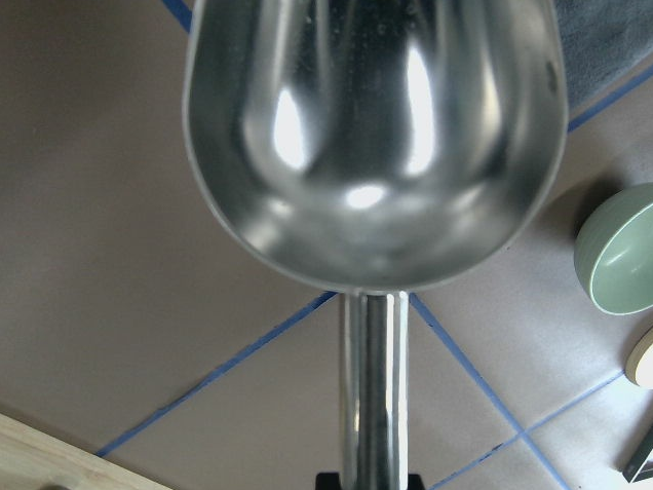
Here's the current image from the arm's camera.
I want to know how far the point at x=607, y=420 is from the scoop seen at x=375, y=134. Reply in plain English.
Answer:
746 millimetres
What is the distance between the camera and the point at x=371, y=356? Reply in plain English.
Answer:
That's 112 millimetres.
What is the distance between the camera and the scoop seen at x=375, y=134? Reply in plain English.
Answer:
Roughly 126 millimetres.
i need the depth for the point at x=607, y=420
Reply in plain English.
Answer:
The depth is 689 millimetres.
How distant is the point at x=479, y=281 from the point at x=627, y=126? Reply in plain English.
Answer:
My estimate is 186 millimetres.
